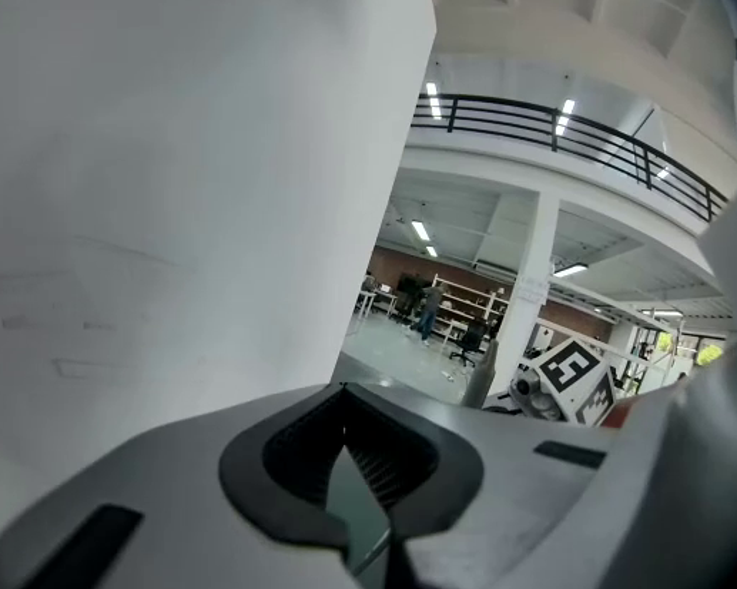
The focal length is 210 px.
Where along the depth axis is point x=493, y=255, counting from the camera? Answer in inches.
198.7 inches

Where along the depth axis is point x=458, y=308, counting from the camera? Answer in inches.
213.4 inches

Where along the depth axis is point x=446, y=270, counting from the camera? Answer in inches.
206.2 inches

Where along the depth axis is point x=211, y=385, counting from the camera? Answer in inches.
9.5 inches

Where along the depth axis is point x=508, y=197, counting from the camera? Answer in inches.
83.3 inches

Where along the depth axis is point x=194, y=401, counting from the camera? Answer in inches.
8.7 inches

